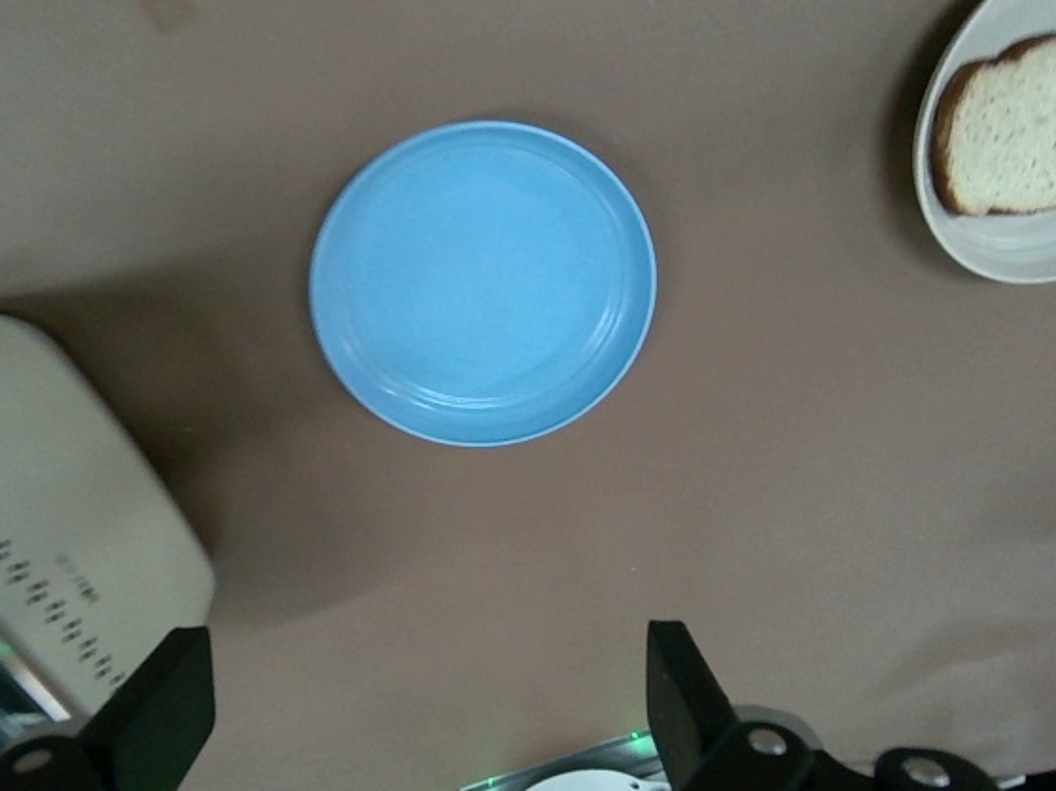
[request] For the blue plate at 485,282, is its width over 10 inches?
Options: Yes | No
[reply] No
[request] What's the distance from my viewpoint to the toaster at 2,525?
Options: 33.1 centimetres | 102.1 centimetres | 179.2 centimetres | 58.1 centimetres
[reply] 33.1 centimetres
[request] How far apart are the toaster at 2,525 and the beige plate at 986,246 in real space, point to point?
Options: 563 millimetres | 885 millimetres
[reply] 563 millimetres
